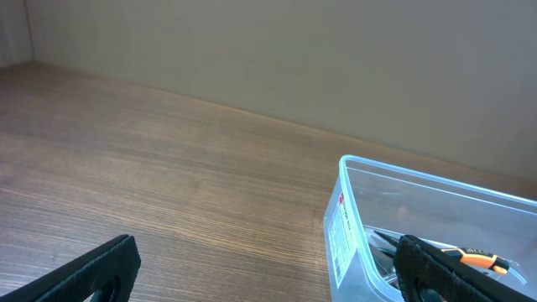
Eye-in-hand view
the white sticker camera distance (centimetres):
26.4
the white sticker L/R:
right
